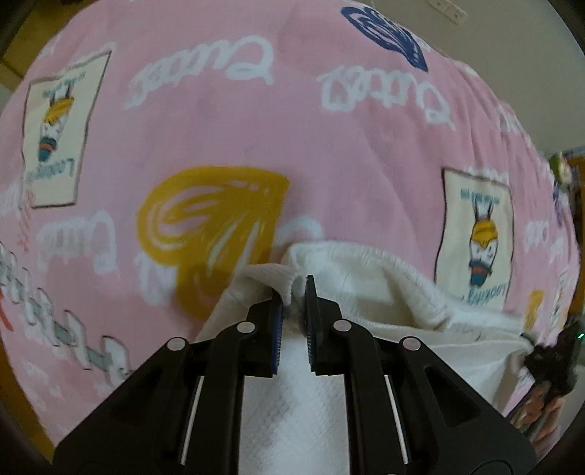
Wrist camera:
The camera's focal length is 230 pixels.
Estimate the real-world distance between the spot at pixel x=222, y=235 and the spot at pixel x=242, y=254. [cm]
Roughly 1.9 centimetres
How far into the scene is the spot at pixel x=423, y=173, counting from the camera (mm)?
Roughly 179 millimetres
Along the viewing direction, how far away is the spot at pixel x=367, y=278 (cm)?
Roughly 15.5 centimetres
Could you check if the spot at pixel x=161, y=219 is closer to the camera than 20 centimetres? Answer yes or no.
Yes
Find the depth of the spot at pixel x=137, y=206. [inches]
Roughly 5.6 inches
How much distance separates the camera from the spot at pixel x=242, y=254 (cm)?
Roughly 15.4 centimetres
